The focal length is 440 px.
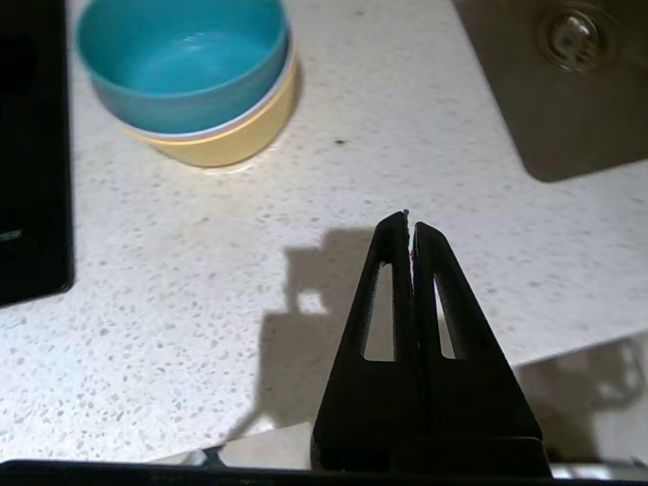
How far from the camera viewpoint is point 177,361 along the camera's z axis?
257mm

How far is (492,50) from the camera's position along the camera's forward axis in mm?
317

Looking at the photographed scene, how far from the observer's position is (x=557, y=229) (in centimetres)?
25.9

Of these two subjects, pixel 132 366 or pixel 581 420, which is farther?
pixel 581 420

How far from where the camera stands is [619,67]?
1.001 ft

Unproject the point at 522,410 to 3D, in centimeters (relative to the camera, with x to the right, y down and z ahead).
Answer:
(3.3, 2.8, 7.1)

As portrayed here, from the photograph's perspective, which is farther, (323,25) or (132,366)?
(323,25)

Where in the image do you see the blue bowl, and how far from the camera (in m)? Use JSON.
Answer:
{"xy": [181, 61], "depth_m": 0.310}

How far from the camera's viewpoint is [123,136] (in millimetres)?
314

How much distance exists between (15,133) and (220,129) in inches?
6.28

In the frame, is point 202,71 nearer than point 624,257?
No

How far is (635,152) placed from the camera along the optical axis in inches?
10.83

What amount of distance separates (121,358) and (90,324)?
0.030 m

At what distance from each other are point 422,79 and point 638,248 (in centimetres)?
18.0

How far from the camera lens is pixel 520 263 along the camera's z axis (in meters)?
0.254

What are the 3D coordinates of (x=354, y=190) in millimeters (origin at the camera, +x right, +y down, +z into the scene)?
(20, -34, 283)

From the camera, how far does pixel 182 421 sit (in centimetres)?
24.6
